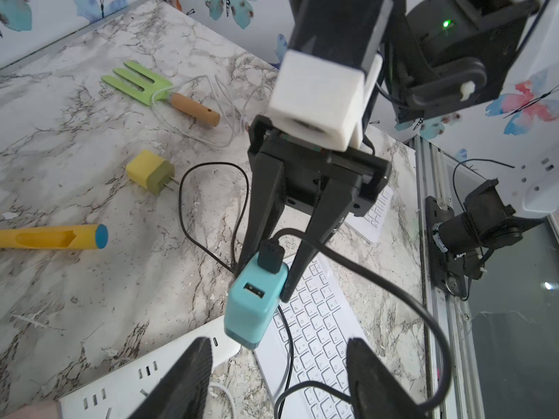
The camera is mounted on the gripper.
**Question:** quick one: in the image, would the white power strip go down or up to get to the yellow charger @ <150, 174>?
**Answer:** up

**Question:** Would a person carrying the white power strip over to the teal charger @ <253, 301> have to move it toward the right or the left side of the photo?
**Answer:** right

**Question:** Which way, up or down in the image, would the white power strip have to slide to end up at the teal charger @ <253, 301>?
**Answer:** up

